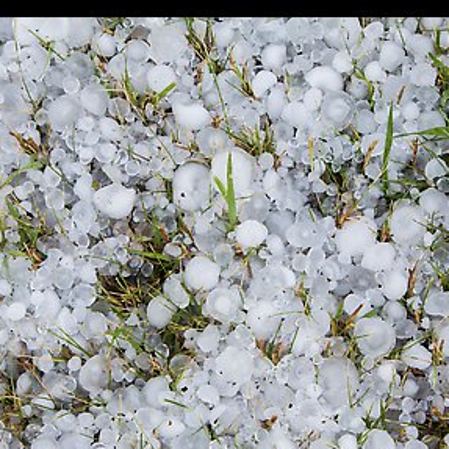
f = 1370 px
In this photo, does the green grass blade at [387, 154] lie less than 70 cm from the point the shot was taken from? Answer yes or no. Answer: Yes
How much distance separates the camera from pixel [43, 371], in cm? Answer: The depth is 42.9 cm.
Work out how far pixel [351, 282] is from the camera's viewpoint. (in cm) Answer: Roughly 42.8 cm.
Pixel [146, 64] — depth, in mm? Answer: 444 mm.
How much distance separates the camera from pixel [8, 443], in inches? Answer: I'd say 16.6 in.
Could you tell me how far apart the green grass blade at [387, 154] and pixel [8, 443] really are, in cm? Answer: I get 14.9 cm.
